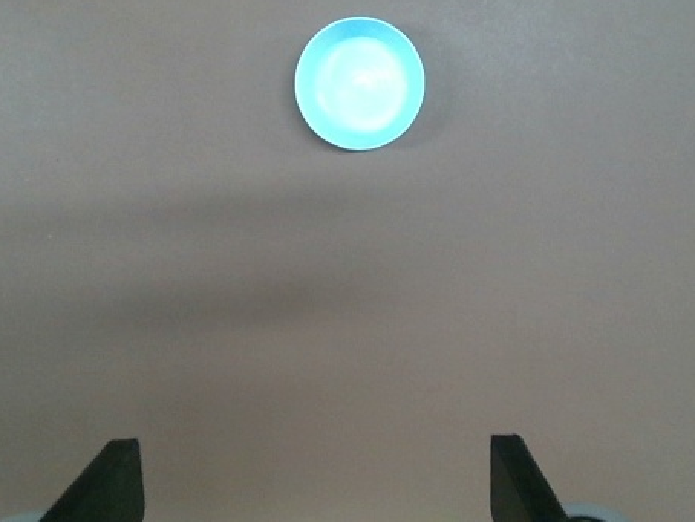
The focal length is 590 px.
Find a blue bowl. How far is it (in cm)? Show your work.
Position in the image: (362, 86)
Edges: (359, 17), (359, 150)
Apparent size = 150 - 17 = 133 px
Real size ~ 12.2 cm
Distance = focal length * real size / apparent size = 590 * 12.2 / 133 = 54.1 cm
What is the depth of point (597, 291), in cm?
61.4
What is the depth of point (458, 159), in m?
0.594
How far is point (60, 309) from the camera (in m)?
0.641
